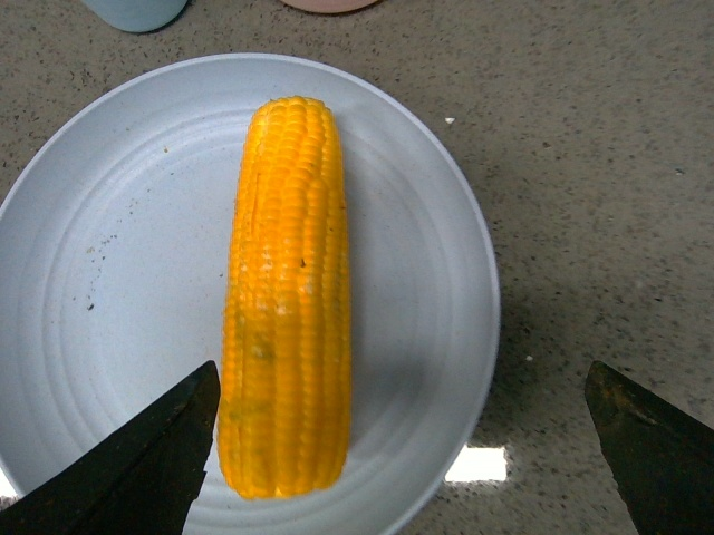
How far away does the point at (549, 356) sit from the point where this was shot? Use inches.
7.7

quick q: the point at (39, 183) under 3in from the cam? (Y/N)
N

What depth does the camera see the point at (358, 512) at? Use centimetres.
17.2

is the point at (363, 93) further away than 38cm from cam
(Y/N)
N

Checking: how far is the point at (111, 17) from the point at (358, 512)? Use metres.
0.266

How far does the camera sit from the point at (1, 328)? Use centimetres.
19.1

